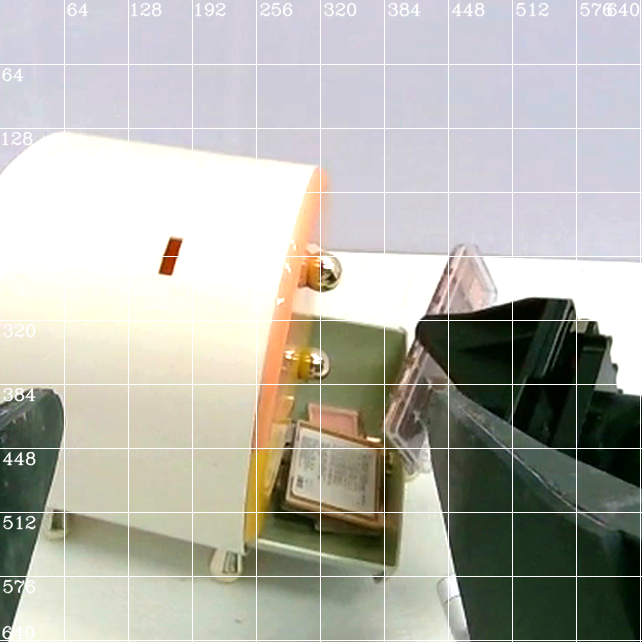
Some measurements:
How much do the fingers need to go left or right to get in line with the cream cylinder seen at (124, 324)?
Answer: 6.3 cm to the left
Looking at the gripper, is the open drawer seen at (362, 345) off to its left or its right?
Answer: right
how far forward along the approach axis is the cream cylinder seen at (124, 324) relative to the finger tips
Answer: 12.5 cm
